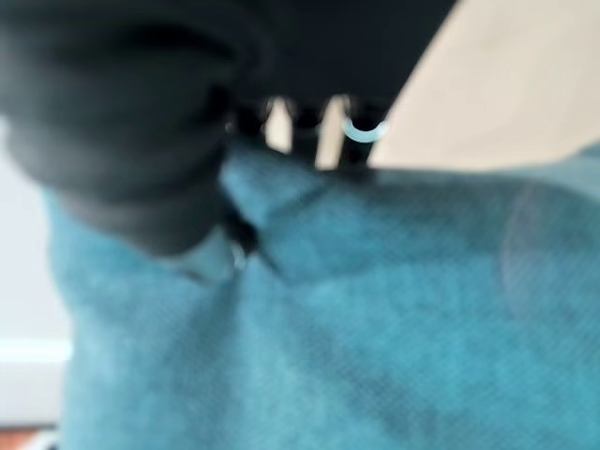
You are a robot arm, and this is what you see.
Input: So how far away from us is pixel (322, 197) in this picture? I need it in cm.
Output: 9 cm
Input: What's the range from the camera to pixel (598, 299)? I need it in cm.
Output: 8 cm
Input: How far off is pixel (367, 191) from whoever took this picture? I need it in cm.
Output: 9 cm
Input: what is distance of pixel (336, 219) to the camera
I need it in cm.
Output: 9 cm
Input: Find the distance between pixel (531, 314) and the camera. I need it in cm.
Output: 9 cm
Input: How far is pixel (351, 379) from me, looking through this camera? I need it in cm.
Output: 9 cm
